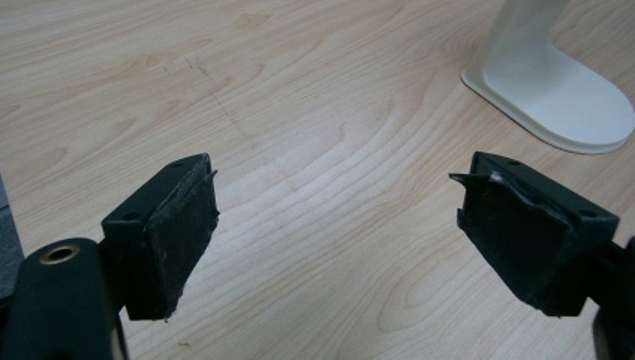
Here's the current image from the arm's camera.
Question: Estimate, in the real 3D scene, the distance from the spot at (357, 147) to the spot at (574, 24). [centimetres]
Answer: Approximately 31.3 centimetres.

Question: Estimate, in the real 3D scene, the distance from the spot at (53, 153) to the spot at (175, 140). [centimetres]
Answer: Approximately 8.4 centimetres.

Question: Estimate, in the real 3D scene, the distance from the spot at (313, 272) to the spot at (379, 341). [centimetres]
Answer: Approximately 5.2 centimetres.

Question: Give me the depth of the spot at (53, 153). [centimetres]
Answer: Maybe 22.8 centimetres.

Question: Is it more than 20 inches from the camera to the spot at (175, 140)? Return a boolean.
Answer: False

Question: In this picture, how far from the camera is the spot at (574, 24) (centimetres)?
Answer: Estimated at 35.5 centimetres.

